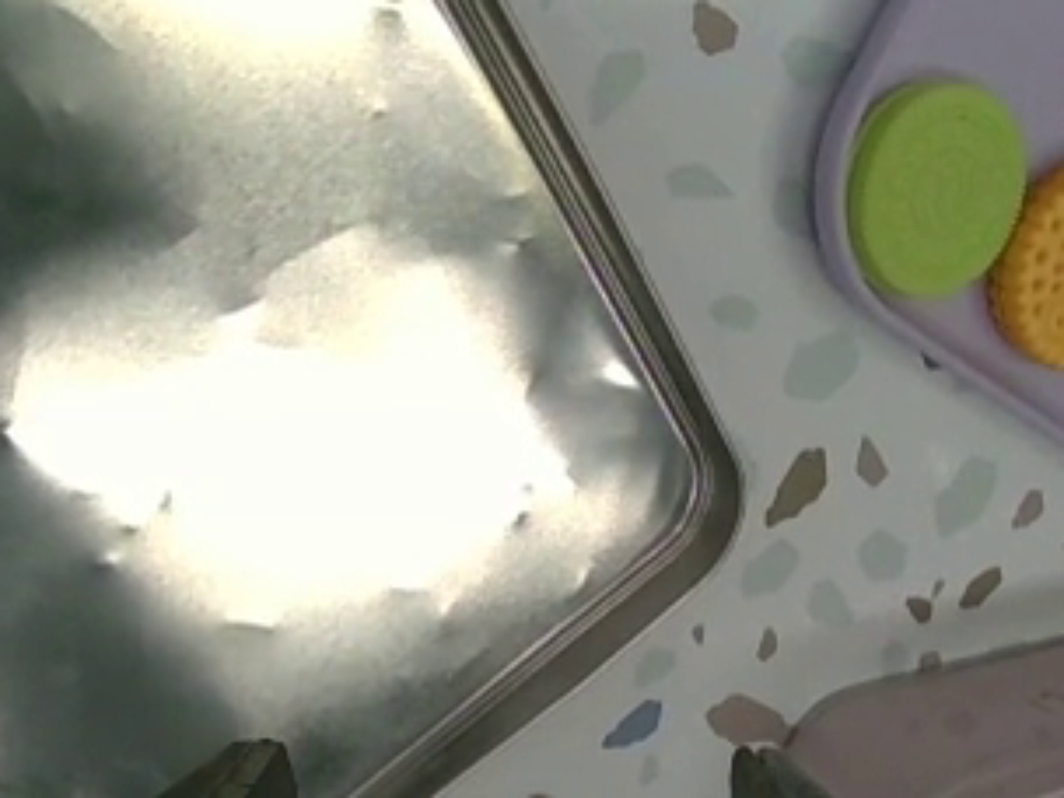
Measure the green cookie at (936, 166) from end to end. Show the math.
True size: about 4.2 cm
Edges: (936, 85), (936, 295)
Size in the image = 295 - 85 = 210 px
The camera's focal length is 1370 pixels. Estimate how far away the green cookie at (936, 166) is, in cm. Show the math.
Distance from the camera = focal length * true size / size in the image = 1370 * 4.2 / 210 = 27.4 cm
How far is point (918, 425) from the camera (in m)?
0.316
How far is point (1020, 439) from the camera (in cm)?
33.2
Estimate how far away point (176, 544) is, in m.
0.250
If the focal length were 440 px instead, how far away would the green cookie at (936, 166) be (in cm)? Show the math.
Distance from the camera = focal length * true size / size in the image = 440 * 4.2 / 210 = 8.8 cm
